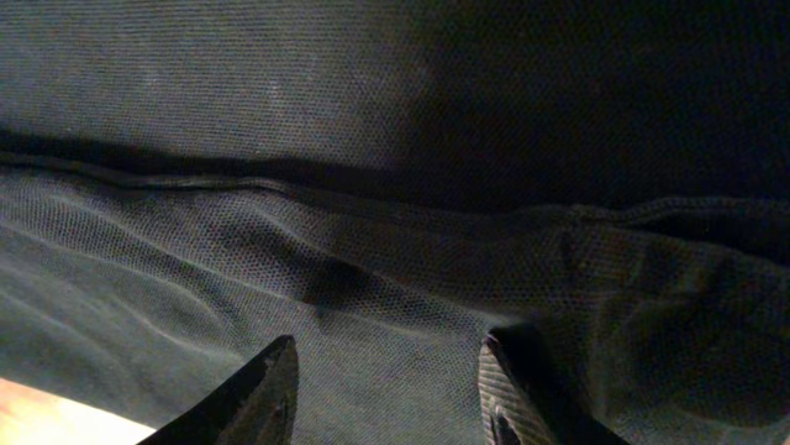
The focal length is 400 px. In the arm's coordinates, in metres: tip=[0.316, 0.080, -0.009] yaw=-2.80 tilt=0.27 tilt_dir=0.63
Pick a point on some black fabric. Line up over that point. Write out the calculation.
Black fabric: pixel (374, 177)
Going straight down, the gripper lands at: (399, 341)
Error right in the picture ≈ -0.007 m
Error up in the picture ≈ 0.042 m
Picture right, in the arm's axes = (cos(yaw), sin(yaw)) = (cos(-2.80), sin(-2.80)) = (-0.942, -0.335)
Picture up, in the arm's axes = (-sin(yaw), cos(yaw)) = (0.335, -0.942)
Move = error right × picture right + error up × picture up = -0.007 × (-0.942, -0.335) + 0.042 × (0.335, -0.942) = (0.021, -0.037) m
Goal = tip + move = (0.316, 0.080) + (0.021, -0.037) = (0.337, 0.043) m
Length of the move = √(0.021² + (-0.037)²) = 0.043 m
Lined up before the move (within 0.02 m)? 0.043 ≥ 0.02, so no
